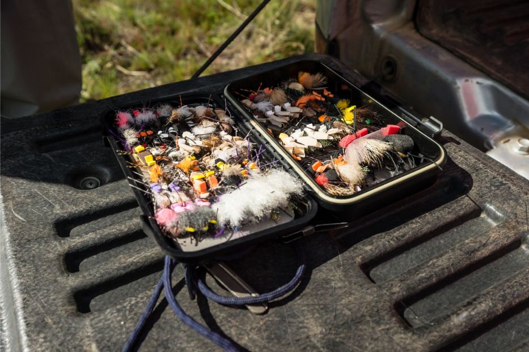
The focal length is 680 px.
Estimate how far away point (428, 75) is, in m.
0.60
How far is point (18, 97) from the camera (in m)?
0.62
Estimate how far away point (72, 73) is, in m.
0.64
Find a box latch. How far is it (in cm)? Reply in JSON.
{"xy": [313, 231], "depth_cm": 46.8}
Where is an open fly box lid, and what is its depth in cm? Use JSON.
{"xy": [330, 113], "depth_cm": 56.8}
